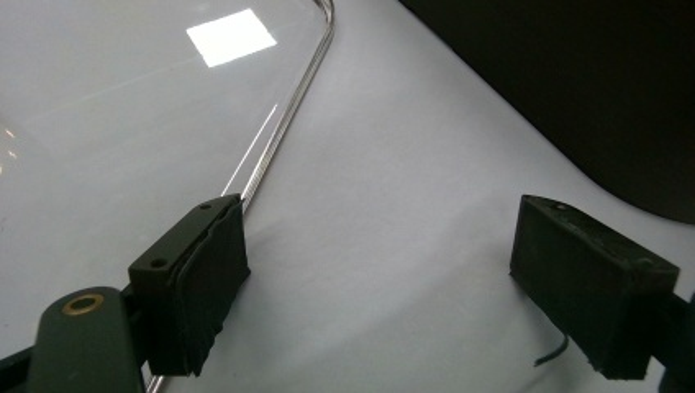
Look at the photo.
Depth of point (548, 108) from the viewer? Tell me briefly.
The distance between the lens and point (548, 108) is 11.6 cm.

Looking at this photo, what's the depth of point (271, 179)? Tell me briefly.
The distance from the camera to point (271, 179) is 11.8 cm.

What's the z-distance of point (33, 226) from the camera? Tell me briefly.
Point (33, 226) sits 11.0 cm from the camera.

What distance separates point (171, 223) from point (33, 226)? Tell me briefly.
The direct distance between point (171, 223) and point (33, 226) works out to 4.3 cm.

